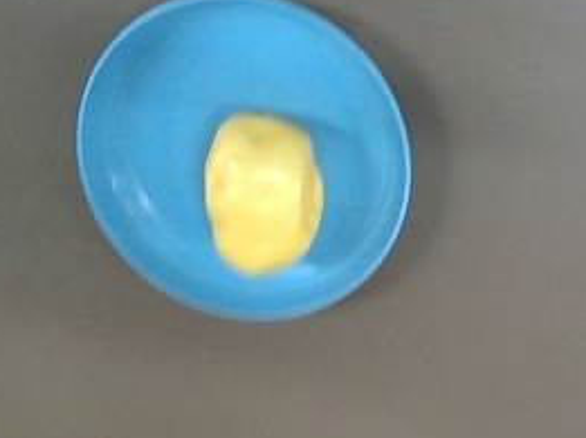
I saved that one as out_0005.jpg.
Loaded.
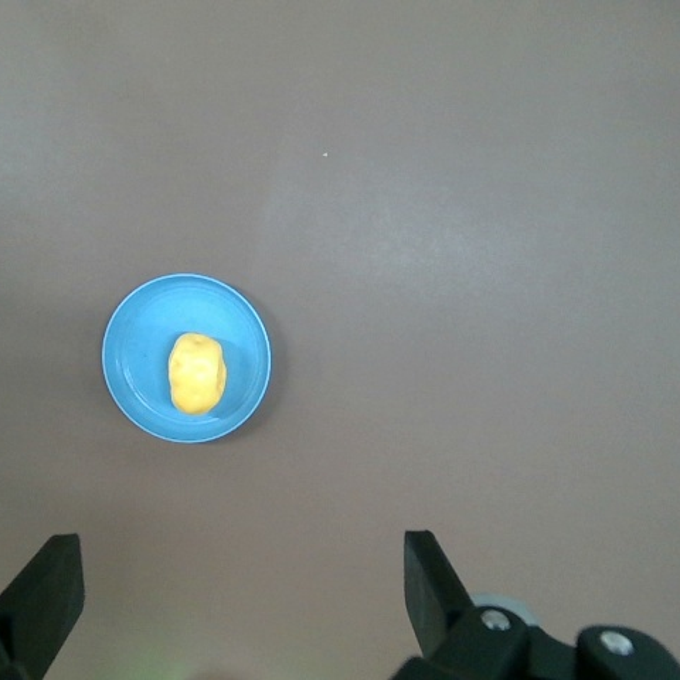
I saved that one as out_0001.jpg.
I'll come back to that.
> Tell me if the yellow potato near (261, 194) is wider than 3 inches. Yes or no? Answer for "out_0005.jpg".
no
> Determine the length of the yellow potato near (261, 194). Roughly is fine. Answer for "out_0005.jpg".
around 4 inches
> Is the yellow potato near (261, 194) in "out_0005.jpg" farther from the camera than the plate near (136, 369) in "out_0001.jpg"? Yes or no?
no
